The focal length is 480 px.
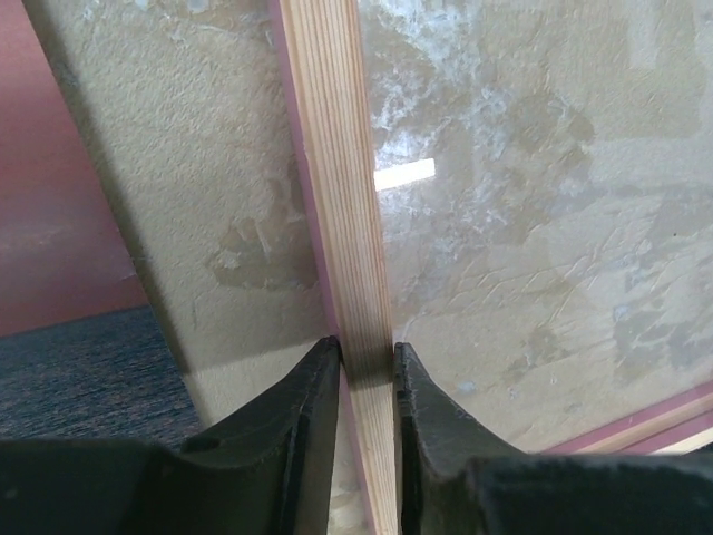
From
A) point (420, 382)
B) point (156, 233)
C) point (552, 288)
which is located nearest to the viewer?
point (420, 382)

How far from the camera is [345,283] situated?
0.136 meters

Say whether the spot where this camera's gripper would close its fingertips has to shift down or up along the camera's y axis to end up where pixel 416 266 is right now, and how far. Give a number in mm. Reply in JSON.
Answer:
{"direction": "up", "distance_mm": 26}

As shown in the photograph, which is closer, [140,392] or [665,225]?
[140,392]

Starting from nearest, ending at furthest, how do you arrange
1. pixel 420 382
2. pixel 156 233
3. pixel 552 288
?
pixel 420 382 → pixel 156 233 → pixel 552 288

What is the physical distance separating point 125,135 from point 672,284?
0.703ft

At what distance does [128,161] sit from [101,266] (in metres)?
0.027

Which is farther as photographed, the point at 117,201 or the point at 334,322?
the point at 334,322

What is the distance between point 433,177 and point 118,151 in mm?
83

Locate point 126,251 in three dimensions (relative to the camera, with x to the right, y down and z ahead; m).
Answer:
(-0.056, -0.004, 0.121)

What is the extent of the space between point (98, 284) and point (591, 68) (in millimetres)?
151

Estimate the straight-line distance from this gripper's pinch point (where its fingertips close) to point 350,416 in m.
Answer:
0.029

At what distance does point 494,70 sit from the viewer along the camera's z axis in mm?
132

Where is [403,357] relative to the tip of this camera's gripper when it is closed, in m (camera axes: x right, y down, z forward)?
(0.009, -0.002, -0.025)

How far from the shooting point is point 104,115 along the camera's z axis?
0.111 metres

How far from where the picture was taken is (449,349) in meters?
0.177

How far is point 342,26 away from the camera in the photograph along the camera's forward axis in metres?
0.111

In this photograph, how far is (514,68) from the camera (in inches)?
5.25

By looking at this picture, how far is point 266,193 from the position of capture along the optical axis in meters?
0.130

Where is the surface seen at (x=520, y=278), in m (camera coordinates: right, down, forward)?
(0.060, 0.004, 0.171)

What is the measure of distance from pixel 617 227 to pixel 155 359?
6.49 inches

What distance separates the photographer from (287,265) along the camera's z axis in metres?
0.142

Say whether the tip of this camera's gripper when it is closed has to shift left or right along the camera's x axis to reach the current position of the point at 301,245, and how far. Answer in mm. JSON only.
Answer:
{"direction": "left", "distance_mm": 19}

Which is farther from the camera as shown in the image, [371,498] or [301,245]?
[371,498]

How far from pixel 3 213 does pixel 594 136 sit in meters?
0.165

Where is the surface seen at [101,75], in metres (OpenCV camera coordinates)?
(-0.055, -0.042, 0.108)

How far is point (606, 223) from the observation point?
17.2cm
